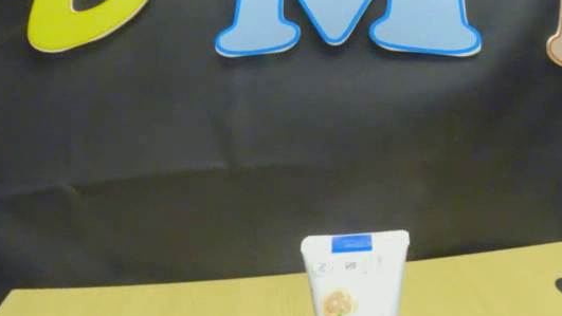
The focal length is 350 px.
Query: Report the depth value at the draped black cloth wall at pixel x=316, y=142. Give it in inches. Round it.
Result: 20 in or so.
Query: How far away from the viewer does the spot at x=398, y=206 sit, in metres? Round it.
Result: Close to 0.54 m.
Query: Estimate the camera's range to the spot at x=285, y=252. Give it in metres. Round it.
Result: The depth is 0.56 m.
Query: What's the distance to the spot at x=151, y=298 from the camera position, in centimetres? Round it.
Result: Around 48 cm.
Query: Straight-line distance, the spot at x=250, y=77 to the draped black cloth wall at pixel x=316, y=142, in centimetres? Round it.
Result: Straight line: 15 cm.
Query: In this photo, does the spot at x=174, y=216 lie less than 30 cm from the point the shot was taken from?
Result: nope
